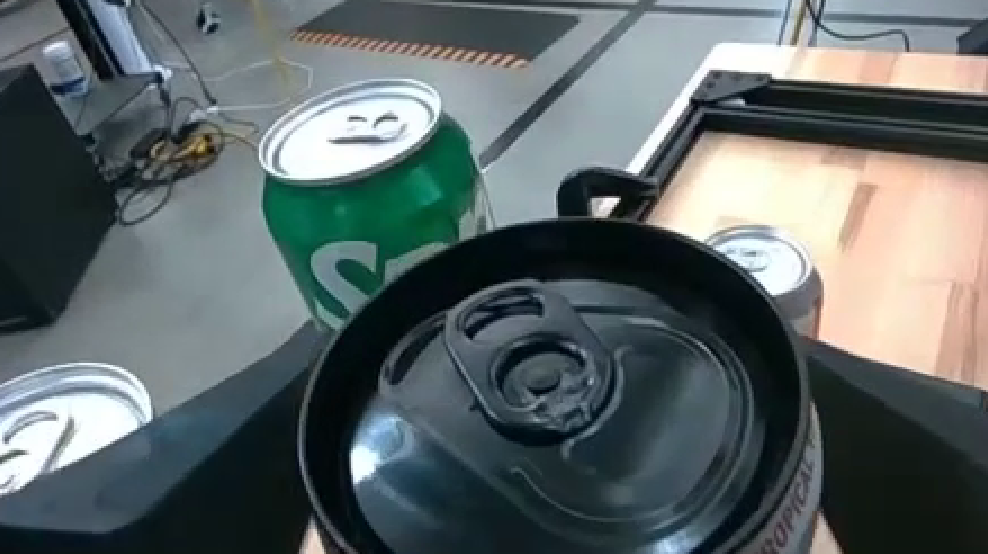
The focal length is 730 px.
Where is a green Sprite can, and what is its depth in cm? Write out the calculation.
Pixel: (370, 197)
Edge pixels: (276, 244), (455, 122)
Apparent size = sqrt((455 - 276)**2 + (244 - 122)**2) = 217 px
Actual size ~ 6.0 cm
Depth = focal length * actual size / apparent size = 730 * 6.0 / 217 = 20.2 cm
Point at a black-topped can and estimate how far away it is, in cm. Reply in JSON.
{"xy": [554, 424], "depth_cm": 7.5}
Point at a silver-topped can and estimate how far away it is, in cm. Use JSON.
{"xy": [16, 435], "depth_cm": 13.4}
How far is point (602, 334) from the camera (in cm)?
8.5
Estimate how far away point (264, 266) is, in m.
2.074
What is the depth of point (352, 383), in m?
0.088
